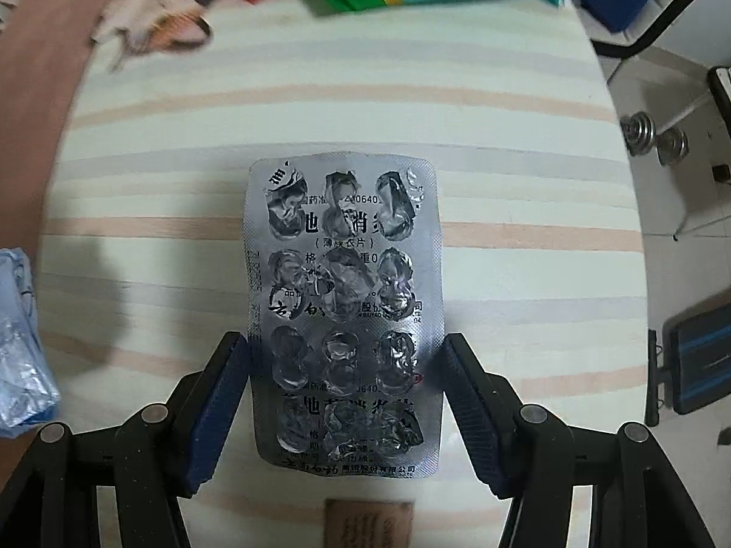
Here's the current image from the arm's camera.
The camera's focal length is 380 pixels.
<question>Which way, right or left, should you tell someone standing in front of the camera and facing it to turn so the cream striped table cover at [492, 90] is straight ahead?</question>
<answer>left</answer>
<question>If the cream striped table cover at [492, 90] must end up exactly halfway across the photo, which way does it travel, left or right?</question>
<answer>left</answer>
